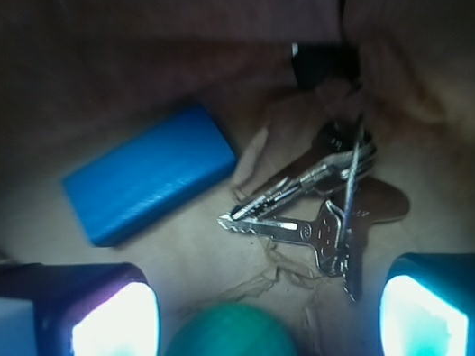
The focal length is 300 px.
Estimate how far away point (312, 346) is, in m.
0.103
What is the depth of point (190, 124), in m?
0.118
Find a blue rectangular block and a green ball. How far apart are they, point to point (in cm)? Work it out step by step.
Blue rectangular block: at (149, 186), depth ≈ 11.0 cm
Green ball: at (230, 351), depth ≈ 7.8 cm
Difference in the image plane ≈ 5.5 cm
Depth difference = 11.0 - 7.8 = 3.2 cm
Distance = sqrt(difference in the image plane^2 + depth difference^2) = sqrt(5.5^2 + 3.2^2) = 6.4 cm
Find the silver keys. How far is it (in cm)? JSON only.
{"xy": [328, 231], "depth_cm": 11.6}
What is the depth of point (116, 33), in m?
0.096
